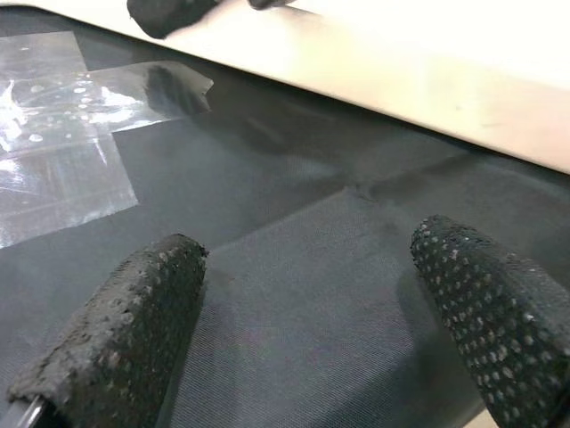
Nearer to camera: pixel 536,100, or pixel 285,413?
pixel 285,413
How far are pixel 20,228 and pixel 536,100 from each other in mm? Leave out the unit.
205
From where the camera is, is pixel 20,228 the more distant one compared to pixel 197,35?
no
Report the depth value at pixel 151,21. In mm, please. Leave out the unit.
181
